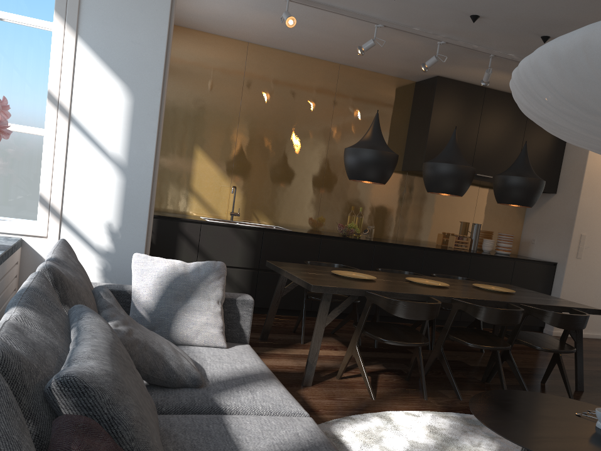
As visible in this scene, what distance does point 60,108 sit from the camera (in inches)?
115

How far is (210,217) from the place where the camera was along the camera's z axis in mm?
6088

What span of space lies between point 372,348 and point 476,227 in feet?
9.57

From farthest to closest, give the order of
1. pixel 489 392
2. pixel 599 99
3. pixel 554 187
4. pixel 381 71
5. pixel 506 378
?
pixel 554 187 > pixel 381 71 > pixel 506 378 > pixel 489 392 > pixel 599 99

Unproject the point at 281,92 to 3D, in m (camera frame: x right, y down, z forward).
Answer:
(-0.22, -1.46, 6.24)

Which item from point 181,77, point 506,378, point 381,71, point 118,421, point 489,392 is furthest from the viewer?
point 381,71

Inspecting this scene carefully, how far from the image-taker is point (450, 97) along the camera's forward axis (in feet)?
21.0

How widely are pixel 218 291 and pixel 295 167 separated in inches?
147

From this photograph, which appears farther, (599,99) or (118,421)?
(599,99)

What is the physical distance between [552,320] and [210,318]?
2.58m

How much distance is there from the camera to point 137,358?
194 cm

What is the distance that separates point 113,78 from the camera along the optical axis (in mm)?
3003

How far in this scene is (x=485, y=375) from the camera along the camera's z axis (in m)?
4.26

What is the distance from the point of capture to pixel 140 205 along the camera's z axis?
3.10 meters

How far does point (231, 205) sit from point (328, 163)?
1.24m

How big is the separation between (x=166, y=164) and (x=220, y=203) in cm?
70

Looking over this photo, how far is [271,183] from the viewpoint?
629cm

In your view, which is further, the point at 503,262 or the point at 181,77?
the point at 503,262

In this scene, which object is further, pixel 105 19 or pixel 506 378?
pixel 506 378

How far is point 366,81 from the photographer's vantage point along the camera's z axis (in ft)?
21.5

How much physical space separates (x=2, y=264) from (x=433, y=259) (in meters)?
4.79

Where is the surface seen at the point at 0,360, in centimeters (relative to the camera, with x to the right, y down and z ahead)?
(-51, 23, 92)

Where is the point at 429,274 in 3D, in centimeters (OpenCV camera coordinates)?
(146, 56, 627)
